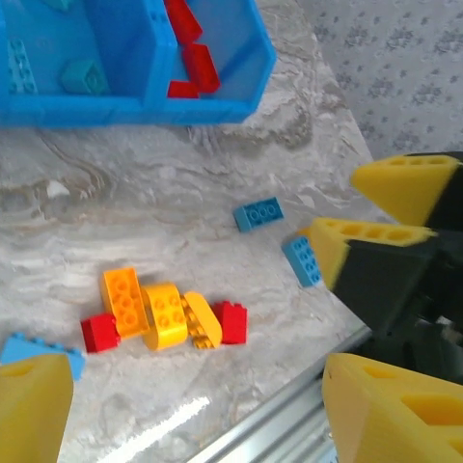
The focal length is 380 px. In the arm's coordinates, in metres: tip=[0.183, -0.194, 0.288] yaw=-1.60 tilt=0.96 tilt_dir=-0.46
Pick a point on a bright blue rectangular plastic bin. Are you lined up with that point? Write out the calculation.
Bright blue rectangular plastic bin: pixel (111, 34)
Going straight down, the gripper lands at: (28, 382)
Offset right in the image ≈ 0.020 m
Offset up in the image ≈ 0.362 m
Image right, in the arm's axes = (cos(yaw), sin(yaw)) = (cos(-1.60), sin(-1.60)) = (-0.029, -1.000)
Image up, in the arm's axes = (-sin(yaw), cos(yaw)) = (1.000, -0.029)
Move = offset right × image right + offset up × image up = 0.020 × (-0.029, -1.000) + 0.362 × (1.000, -0.029) = (0.361, -0.030) m
Target = tip + move = (0.183, -0.194) + (0.361, -0.030) = (0.544, -0.224) m
Distance to move = √(0.361² + (-0.030)²) = 0.362 m
Lined up (within 0.02 m)? 0.362 ≥ 0.02, so no
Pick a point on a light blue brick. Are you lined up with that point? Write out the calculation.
Light blue brick: pixel (297, 250)
Going straight down, the gripper lands at: (28, 382)
Offset right in the image ≈ 0.303 m
Offset up in the image ≈ 0.166 m
Image right, in the arm's axes = (cos(yaw), sin(yaw)) = (cos(-1.60), sin(-1.60)) = (-0.029, -1.000)
Image up, in the arm's axes = (-sin(yaw), cos(yaw)) = (1.000, -0.029)
Move = offset right × image right + offset up × image up = 0.303 × (-0.029, -1.000) + 0.166 × (1.000, -0.029) = (0.157, -0.308) m
Target = tip + move = (0.183, -0.194) + (0.157, -0.308) = (0.340, -0.502) m
Distance to move = √(0.157² + (-0.308)²) = 0.346 m
Lined up (within 0.02 m)? 0.346 ≥ 0.02, so no
